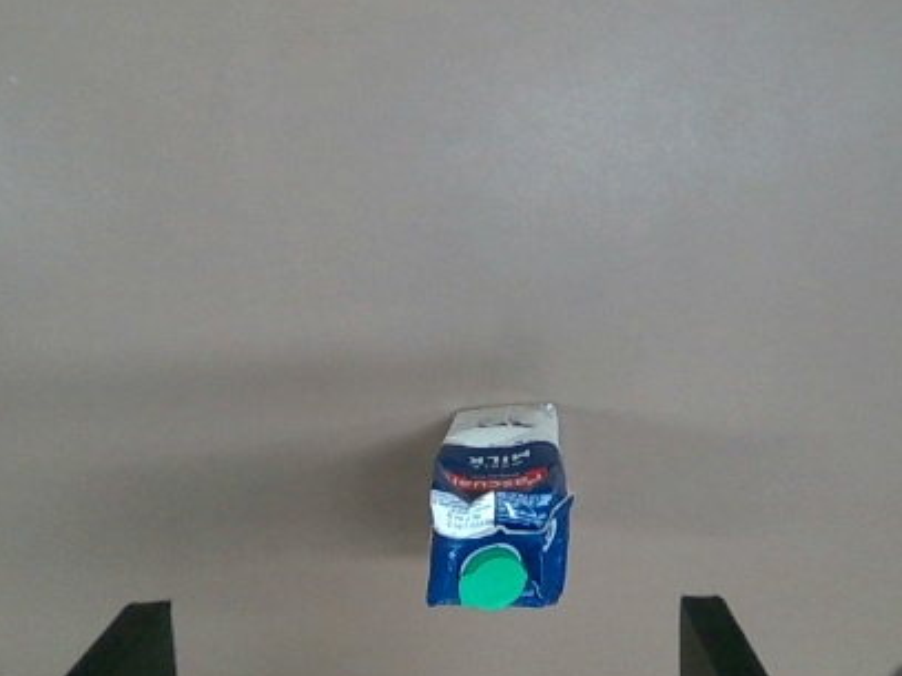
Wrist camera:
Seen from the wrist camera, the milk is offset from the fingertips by 1.9 cm to the right.
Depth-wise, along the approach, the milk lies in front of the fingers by 25.5 cm.
